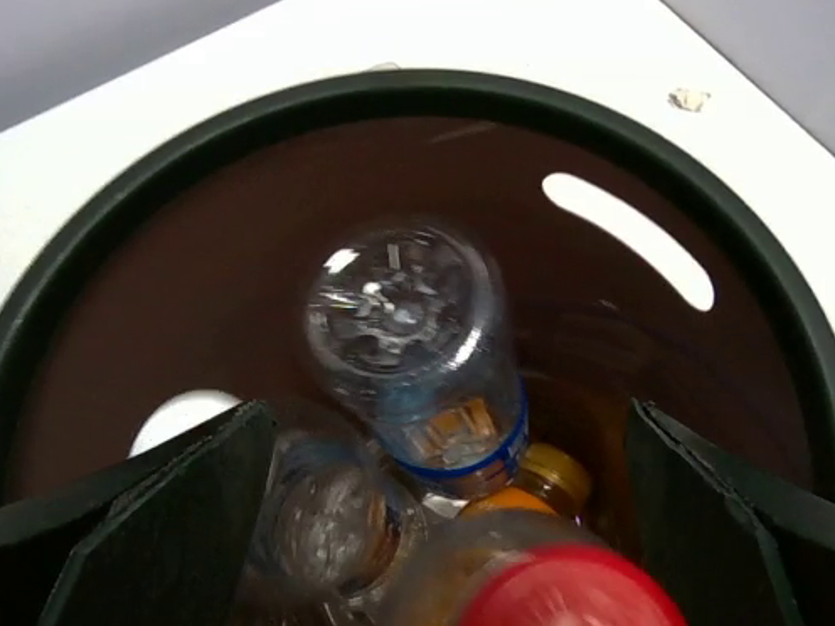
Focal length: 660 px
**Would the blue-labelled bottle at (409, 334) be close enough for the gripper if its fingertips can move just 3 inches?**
yes

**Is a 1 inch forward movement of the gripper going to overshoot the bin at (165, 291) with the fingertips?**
no

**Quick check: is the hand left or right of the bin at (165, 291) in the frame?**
right

